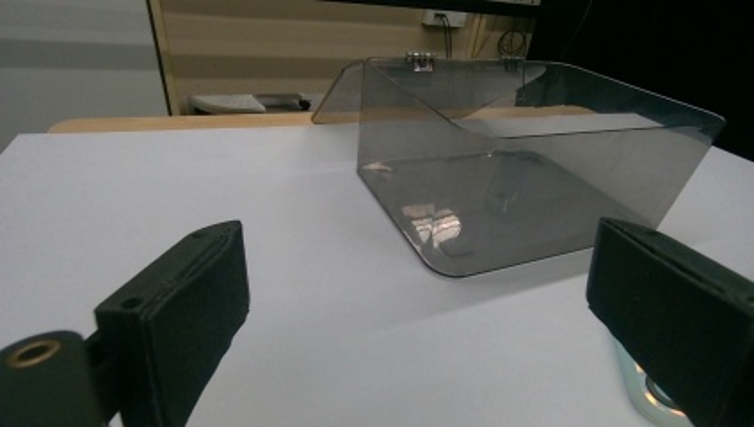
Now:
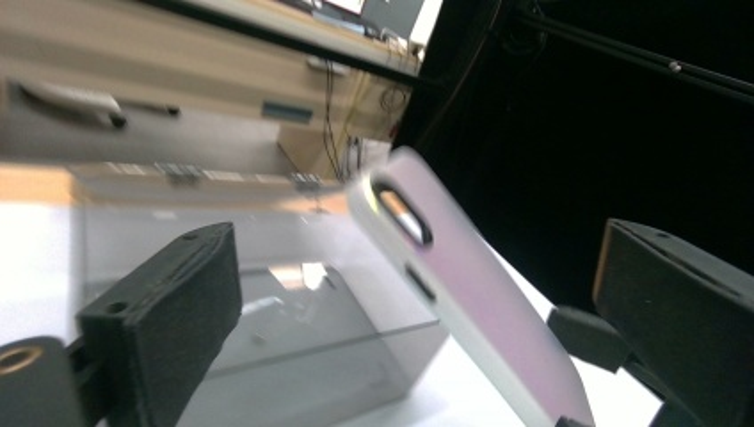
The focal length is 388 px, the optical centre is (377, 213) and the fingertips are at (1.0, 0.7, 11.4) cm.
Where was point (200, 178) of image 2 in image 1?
[435, 61]
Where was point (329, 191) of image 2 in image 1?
[532, 67]
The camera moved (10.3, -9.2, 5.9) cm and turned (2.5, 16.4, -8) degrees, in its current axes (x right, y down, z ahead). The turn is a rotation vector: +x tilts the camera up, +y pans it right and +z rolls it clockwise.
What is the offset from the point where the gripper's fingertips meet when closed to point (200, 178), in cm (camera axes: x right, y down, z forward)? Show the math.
Match in image 1: (435, 61)
Lens distortion: small
Without the rotation = (435, 61) rotated by (-2.5, -16.4, 8) degrees = (343, 83)
Shift in x = 343 - 200 = 143 px
Pixels from centre = 343 - 377 = -34 px
Depth = (focal length · move right - pixels from centre · move ahead) / shift = (388 · 10.3 - (-34) · 5.9) / 143 = (3996.4 - (-200.6)) / 143 = 4197 / 143 = 29.3 cm
Right of the camera ≈ -13.6 cm
Down from the camera ≈ -2.7 cm
Offset = (right, down, depth) - fingertips = (-13.6, -2.7, 29.3) - (1.0, 0.7, 11.4) = (-14.6, -3.4, 17.9) cm
Between the fingers? no
